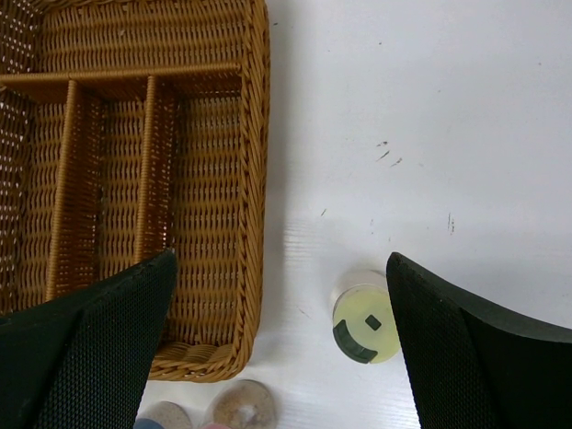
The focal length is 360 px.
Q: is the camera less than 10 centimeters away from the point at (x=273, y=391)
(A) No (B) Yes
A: (A) No
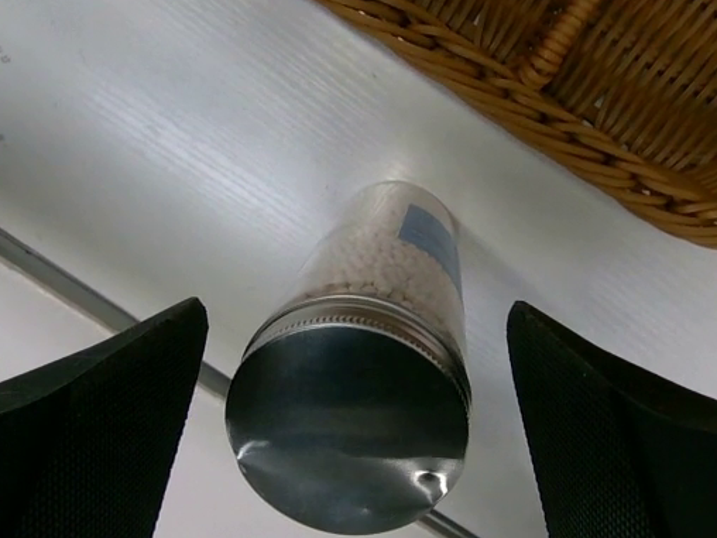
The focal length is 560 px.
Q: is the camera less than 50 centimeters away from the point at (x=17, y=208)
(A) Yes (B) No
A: (A) Yes
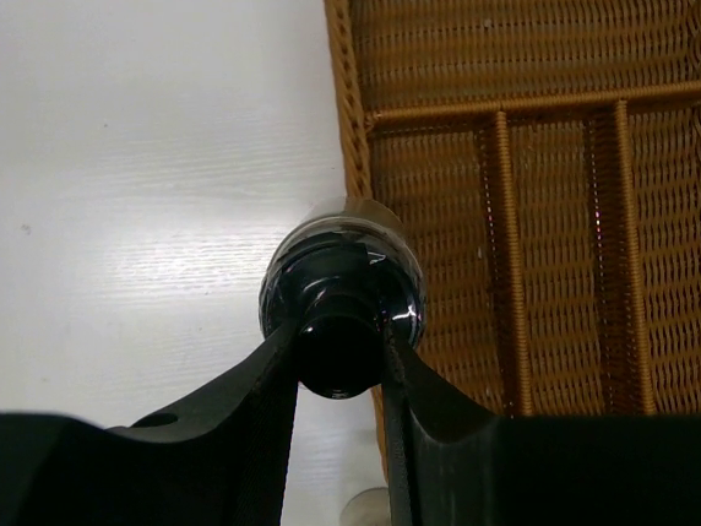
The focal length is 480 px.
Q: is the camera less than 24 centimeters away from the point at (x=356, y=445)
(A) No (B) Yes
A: (A) No
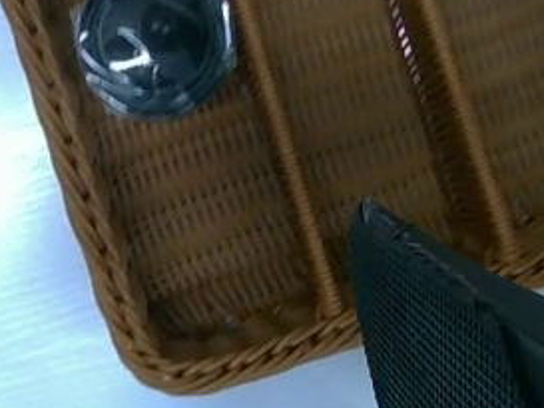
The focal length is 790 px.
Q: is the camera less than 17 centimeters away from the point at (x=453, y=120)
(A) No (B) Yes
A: (A) No
